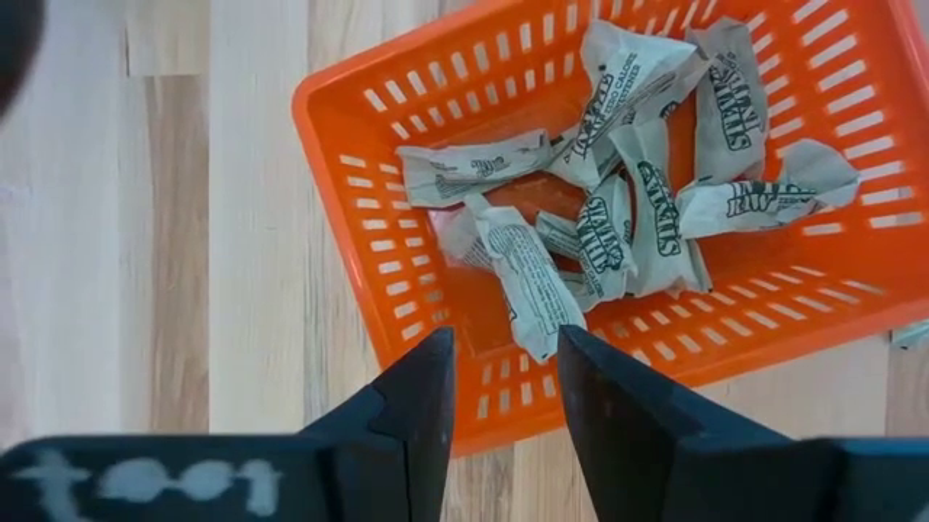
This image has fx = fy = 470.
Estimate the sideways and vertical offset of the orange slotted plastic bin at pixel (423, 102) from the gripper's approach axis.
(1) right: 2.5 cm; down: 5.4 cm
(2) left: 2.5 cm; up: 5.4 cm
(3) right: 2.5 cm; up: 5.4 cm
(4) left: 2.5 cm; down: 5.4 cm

2

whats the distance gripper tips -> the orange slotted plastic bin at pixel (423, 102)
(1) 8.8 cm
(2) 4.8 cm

1

